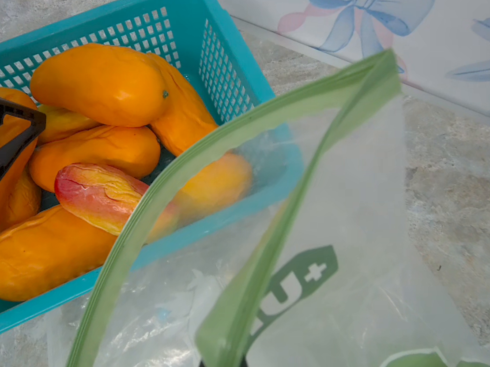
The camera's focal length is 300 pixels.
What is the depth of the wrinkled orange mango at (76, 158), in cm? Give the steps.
True size ~ 14.7 cm
Opposite edges: (29, 166), (159, 145)
Size in pixels = sqrt((159 - 29)**2 + (166 - 145)**2) = 132 px
Depth = focal length * true size / size in pixels = 300 * 14.7 / 132 = 33.4 cm
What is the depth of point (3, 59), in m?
0.319
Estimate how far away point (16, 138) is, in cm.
25.4
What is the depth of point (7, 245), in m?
0.279
